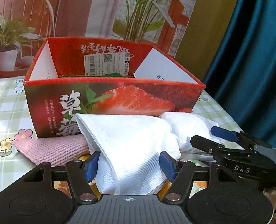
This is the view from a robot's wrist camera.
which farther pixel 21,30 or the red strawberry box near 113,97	Pixel 21,30
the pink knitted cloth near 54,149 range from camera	17.3 cm
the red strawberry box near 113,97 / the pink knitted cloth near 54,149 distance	10.8 cm
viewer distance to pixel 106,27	43.8 cm
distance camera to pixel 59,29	38.3 cm
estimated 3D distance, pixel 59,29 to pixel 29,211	51.4 cm
